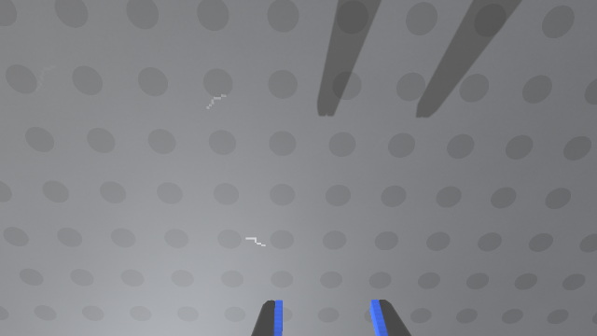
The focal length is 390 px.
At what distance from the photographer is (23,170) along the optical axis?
0.127 meters

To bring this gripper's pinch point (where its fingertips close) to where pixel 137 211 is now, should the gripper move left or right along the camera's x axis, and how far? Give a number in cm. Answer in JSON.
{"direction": "left", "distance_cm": 6.3}

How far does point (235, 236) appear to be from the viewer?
0.460ft

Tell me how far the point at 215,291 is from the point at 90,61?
0.304 feet

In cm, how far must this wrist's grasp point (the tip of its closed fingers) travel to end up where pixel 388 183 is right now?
4.6

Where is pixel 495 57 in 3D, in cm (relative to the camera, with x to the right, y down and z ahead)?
(5.7, -3.2, 11.2)

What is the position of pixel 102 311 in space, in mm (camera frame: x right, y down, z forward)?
(-79, 57, 157)

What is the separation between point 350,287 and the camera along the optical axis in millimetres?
152

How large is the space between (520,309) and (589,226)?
0.043 metres

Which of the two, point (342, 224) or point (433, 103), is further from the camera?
point (342, 224)

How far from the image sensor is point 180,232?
0.457ft

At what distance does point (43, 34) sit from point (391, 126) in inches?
4.06

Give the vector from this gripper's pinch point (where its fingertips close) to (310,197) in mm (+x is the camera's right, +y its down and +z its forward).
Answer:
(-4, -28, 26)

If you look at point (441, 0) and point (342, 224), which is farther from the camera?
point (342, 224)

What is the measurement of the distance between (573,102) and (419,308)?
9.3cm

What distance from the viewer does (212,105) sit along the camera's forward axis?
118 millimetres

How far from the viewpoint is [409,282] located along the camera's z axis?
0.496 ft

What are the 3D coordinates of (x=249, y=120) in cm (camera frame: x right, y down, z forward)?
(-1.5, -1.4, 12.0)

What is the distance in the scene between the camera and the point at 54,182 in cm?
12.9

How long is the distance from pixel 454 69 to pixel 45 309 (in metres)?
0.175

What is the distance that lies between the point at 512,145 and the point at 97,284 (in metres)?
0.157

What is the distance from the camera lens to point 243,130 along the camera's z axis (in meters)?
0.121

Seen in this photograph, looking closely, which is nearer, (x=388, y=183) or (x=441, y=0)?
(x=441, y=0)

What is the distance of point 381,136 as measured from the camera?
123 mm
